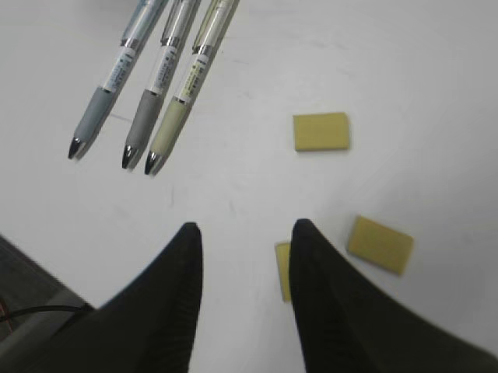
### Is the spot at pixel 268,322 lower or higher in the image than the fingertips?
Lower

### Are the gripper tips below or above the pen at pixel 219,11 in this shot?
Below

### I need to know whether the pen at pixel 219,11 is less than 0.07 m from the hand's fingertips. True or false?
False

